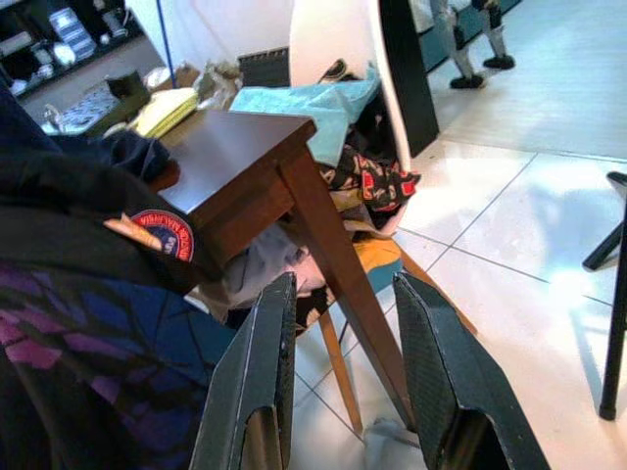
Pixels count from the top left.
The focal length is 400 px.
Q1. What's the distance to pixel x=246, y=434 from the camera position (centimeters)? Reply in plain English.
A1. Looking through the camera, pixel x=246, y=434 is about 6 cm away.

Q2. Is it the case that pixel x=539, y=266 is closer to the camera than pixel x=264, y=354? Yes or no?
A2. no

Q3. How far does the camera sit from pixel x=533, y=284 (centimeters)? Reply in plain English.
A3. In this image, the depth of pixel x=533, y=284 is roughly 99 cm.

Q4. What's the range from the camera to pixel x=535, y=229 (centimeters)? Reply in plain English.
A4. From where the picture was taken, pixel x=535, y=229 is about 112 cm away.

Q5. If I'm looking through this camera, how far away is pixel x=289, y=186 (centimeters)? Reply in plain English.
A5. In camera coordinates, pixel x=289, y=186 has a depth of 42 cm.

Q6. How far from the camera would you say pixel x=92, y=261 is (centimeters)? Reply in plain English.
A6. The camera depth at pixel x=92, y=261 is 28 cm.

